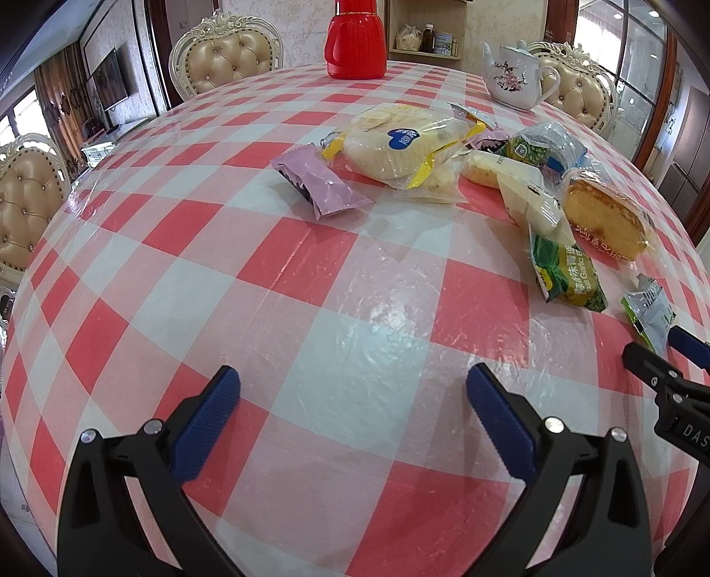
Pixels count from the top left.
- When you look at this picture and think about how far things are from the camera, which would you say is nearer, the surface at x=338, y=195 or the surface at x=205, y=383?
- the surface at x=205, y=383
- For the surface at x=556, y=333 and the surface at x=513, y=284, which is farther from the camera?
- the surface at x=513, y=284
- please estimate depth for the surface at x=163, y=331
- 12.7 cm
